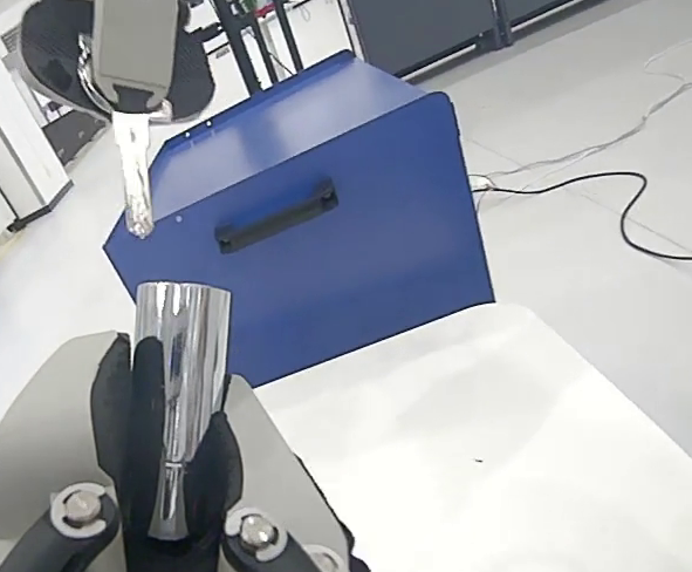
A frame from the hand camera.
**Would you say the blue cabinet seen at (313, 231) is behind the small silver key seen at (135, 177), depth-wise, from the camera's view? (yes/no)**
Yes.

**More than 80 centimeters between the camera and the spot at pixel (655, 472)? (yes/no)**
No.

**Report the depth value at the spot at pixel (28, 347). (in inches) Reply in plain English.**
In camera coordinates, the spot at pixel (28, 347) has a depth of 107.1 inches.

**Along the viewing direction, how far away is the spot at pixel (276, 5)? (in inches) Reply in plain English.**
The z-distance from the camera to the spot at pixel (276, 5) is 167.3 inches.

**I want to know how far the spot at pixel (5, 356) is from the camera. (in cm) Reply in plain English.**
The range from the camera to the spot at pixel (5, 356) is 273.1 centimeters.

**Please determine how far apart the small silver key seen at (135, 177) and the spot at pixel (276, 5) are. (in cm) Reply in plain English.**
distance from the small silver key seen at (135, 177) to the spot at pixel (276, 5) is roughly 452.5 centimeters

